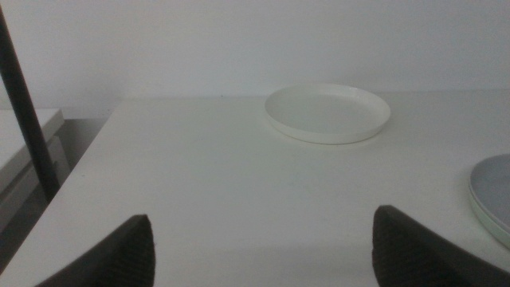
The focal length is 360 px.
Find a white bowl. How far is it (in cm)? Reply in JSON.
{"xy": [327, 113], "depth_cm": 56.0}
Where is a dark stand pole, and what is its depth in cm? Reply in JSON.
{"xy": [24, 104], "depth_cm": 39.8}
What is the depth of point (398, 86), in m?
0.637
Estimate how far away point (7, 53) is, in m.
0.368
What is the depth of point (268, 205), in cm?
37.9
